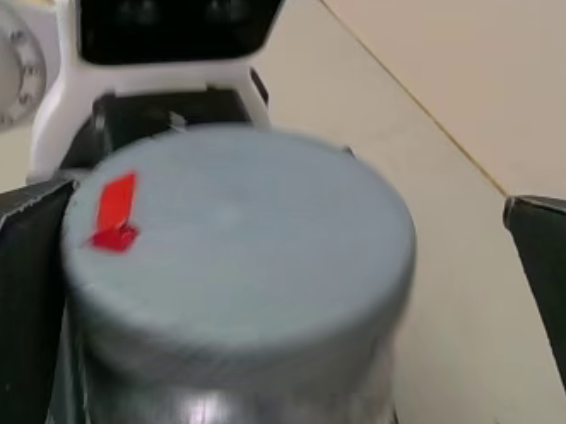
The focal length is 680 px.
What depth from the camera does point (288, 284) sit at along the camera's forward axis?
7.8 cm

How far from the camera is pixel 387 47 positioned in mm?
574

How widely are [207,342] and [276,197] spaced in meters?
0.03

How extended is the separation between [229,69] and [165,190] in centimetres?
7.1

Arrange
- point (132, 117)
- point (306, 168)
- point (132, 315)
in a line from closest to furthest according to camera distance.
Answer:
point (132, 315)
point (306, 168)
point (132, 117)

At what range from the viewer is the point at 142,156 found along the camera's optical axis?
10.3cm

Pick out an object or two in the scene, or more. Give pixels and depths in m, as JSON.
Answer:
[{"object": "grey lid", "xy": [233, 235], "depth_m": 0.085}]

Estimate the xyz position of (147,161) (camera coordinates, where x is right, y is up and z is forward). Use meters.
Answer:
(-0.020, 0.008, 0.102)

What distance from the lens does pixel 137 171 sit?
0.10m

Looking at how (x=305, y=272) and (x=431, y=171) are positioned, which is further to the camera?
(x=431, y=171)

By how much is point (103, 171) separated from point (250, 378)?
1.62 inches

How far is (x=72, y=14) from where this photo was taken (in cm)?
13.0

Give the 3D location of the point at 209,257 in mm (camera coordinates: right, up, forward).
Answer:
(-9, -5, 81)

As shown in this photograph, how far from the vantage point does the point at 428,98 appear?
0.51 meters

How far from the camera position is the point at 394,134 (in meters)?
0.47

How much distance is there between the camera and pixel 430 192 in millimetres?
427

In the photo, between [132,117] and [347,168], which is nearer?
[347,168]

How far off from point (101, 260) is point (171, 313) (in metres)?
0.01
